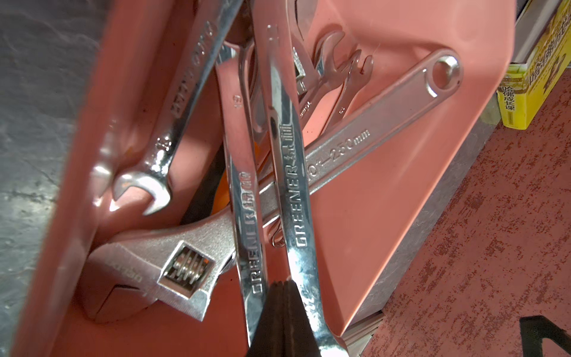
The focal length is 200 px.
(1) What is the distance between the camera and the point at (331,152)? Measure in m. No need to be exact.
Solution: 0.12 metres
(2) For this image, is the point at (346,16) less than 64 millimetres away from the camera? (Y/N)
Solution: N
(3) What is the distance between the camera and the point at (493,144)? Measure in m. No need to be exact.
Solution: 0.51 metres
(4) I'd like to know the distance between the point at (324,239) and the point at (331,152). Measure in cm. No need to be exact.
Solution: 8 centimetres
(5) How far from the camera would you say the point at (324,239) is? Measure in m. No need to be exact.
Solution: 0.17 metres
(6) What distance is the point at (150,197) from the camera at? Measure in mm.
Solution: 115 millimetres
